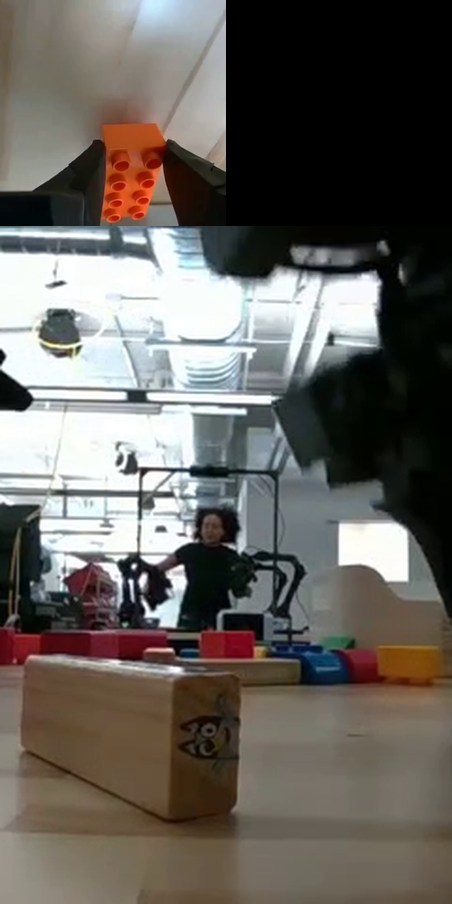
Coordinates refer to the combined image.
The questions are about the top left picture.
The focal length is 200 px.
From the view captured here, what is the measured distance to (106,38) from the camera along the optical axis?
99 mm

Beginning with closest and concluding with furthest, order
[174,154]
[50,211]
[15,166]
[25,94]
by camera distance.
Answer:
[50,211]
[174,154]
[25,94]
[15,166]

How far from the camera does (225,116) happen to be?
0.449 ft

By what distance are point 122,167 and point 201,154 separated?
0.083 metres

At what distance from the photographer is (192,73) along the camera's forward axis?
0.116 meters

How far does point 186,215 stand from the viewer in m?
0.076

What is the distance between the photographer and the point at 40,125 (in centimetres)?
11.8

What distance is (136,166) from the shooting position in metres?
0.102

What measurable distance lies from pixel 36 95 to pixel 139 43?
6.0 cm

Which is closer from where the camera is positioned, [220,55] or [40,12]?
[40,12]

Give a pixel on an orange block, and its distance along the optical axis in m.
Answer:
(131, 164), 0.102 m

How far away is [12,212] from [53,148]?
3.73 inches

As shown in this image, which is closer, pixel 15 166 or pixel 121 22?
pixel 121 22

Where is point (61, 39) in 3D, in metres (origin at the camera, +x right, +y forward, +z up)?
(-0.024, 0.096, 0.034)

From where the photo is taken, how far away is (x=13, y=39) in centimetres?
9.3

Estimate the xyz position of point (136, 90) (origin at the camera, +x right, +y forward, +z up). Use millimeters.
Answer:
(13, 116, 13)

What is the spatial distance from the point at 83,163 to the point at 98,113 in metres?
0.047

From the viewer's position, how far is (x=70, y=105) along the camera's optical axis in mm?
114
